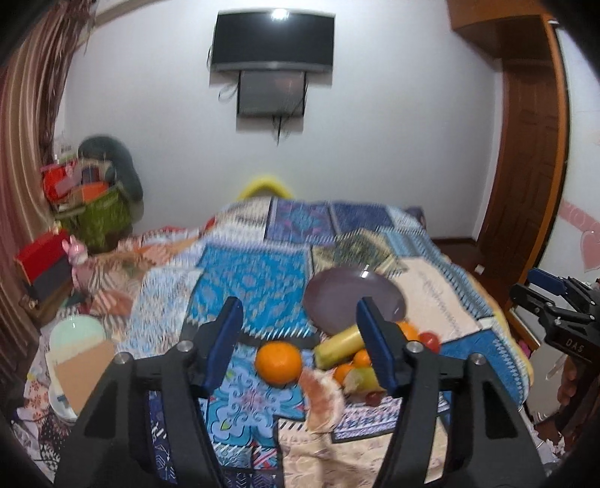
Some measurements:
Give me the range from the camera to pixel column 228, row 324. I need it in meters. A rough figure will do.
0.09 m

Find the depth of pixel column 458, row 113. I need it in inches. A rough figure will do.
53 in

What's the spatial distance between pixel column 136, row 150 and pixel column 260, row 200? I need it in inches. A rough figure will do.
45 in

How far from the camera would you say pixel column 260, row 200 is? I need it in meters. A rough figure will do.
0.76 m

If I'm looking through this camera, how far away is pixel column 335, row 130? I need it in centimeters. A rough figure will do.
134 cm

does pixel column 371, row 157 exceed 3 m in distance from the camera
nope

